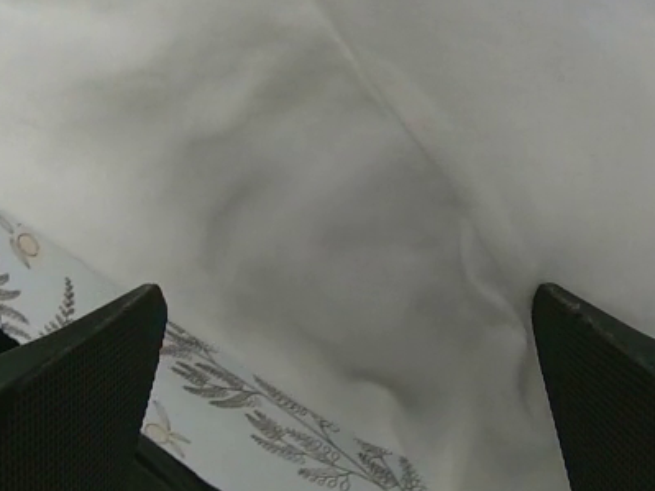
extra depth of the surface at (5, 230) over the surface at (567, 268):
2.1 inches
Distance (the surface at (373, 348), the surface at (86, 252)):
3.5 inches
est. distance the surface at (5, 230) to the surface at (462, 473):
6.0 inches
distance from camera to the surface at (86, 252):
7.6 inches
direct distance the surface at (567, 268)–the surface at (158, 353):
3.7 inches
camera depth of the surface at (373, 348):
6.9 inches
the surface at (158, 353) depth:
5.8 inches
